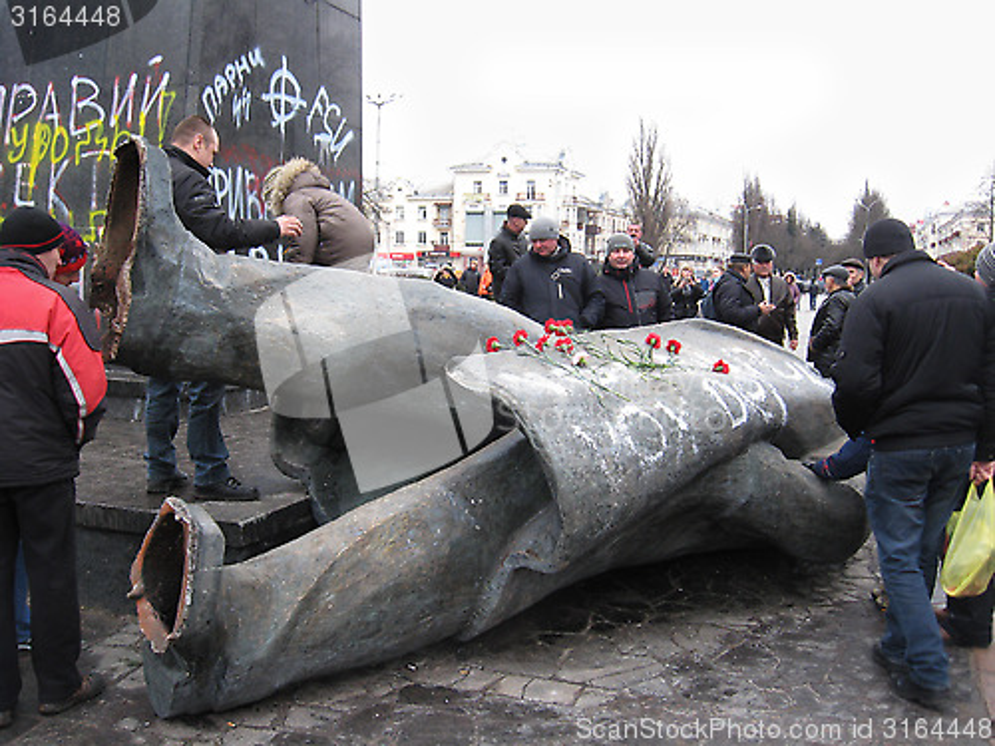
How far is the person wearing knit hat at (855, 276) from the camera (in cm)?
838.7
